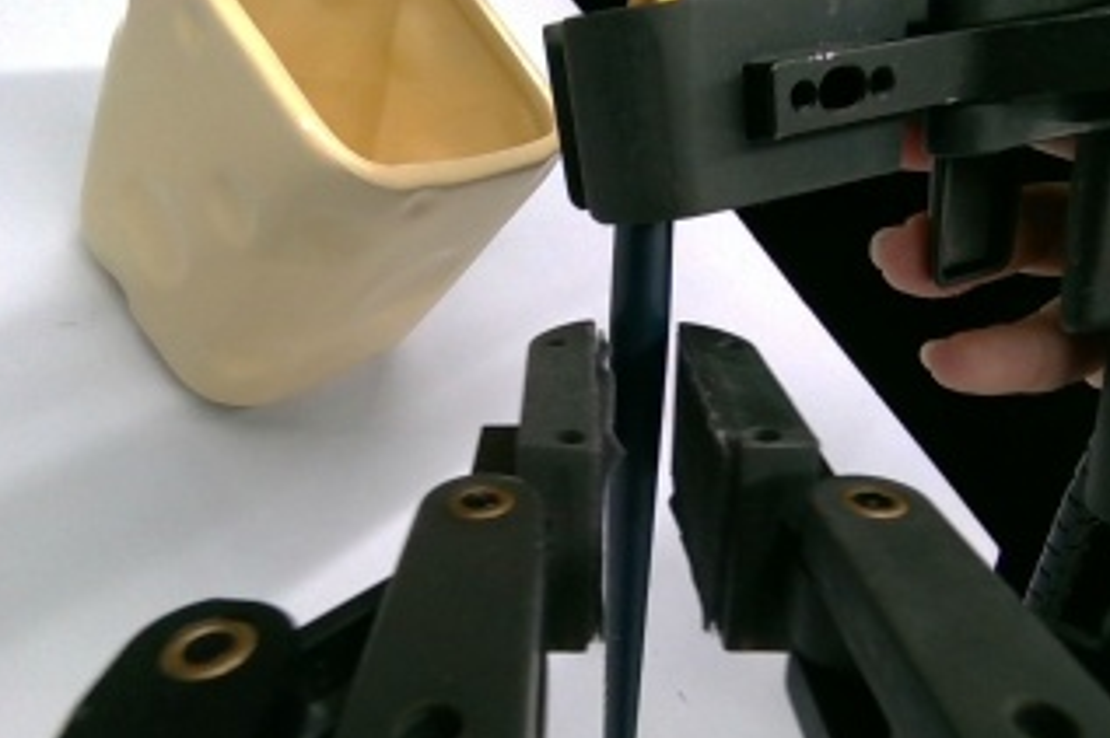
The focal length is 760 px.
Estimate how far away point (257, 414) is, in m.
0.23
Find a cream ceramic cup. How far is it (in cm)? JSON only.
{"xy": [323, 152], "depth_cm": 14.8}
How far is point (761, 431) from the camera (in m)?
0.08
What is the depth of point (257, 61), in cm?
14.6
